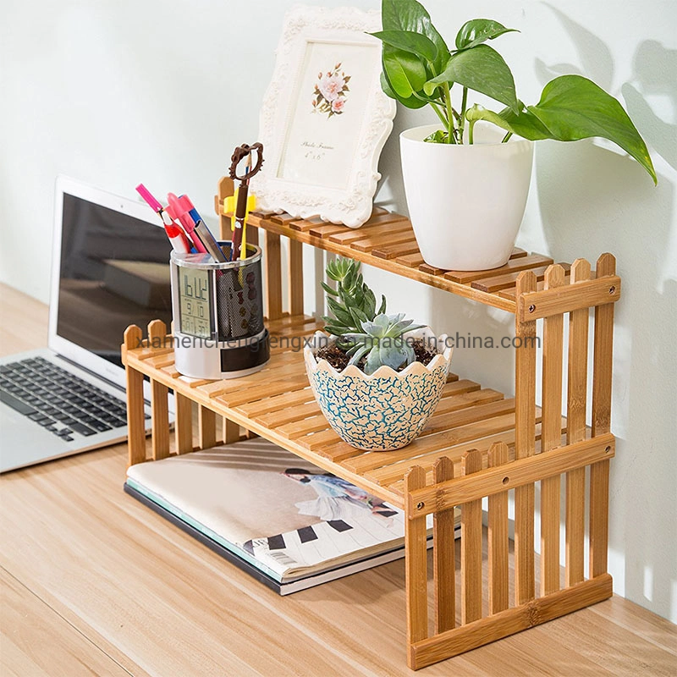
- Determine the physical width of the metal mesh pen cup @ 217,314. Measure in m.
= 0.07
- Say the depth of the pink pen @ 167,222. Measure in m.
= 1.35
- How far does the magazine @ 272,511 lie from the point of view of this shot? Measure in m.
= 1.35
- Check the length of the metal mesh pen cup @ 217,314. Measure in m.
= 0.11
